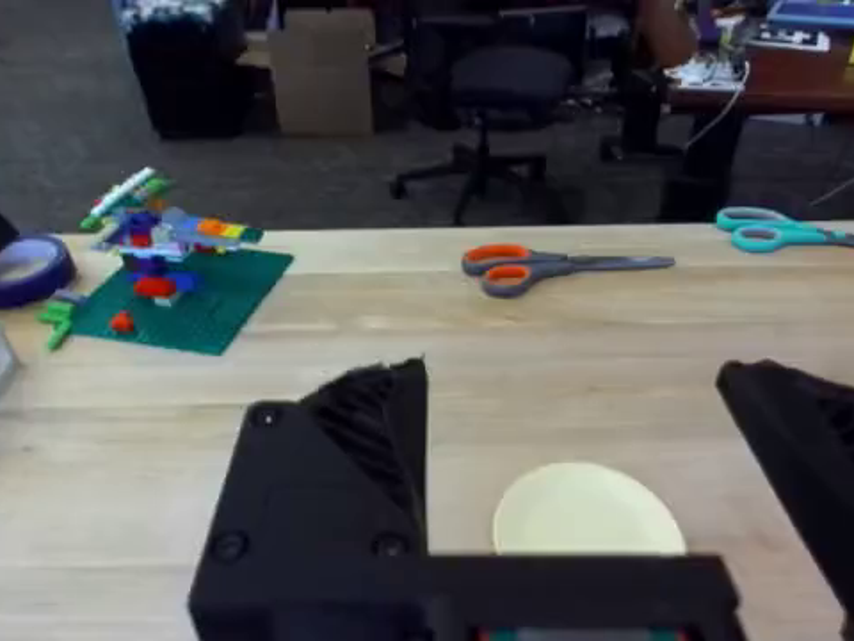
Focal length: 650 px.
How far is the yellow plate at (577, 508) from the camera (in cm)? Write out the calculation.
Real size ≈ 10.7 cm
Opposite edges: (497, 507), (668, 509)
Apparent size = √((668 - 497)² + (509 - 507)²) = 171 px
Distance from the camera = focal length × real size / apparent size = 650 × 10.7 / 171 = 40.7 cm
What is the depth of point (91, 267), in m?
0.657
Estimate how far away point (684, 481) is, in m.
0.438
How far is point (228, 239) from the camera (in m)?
0.570
